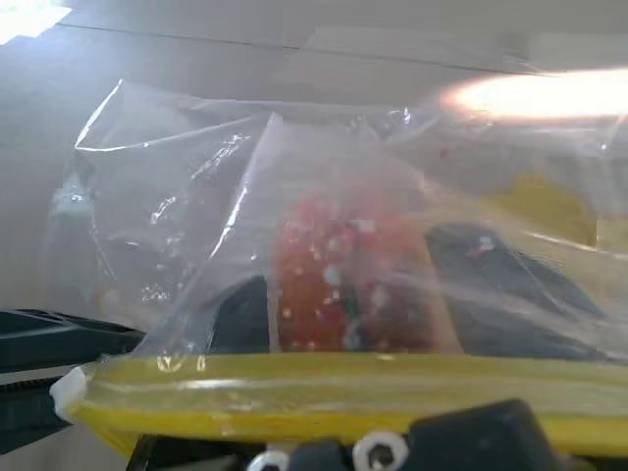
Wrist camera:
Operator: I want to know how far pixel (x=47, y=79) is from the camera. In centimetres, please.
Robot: 34.9 centimetres
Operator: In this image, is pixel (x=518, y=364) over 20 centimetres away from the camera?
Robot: No
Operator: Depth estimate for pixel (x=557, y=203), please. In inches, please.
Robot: 6.3 inches
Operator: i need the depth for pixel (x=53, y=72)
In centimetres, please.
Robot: 35.8 centimetres
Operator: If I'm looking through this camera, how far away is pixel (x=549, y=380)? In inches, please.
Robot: 2.8 inches
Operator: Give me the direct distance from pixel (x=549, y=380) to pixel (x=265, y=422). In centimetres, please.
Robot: 5.3 centimetres
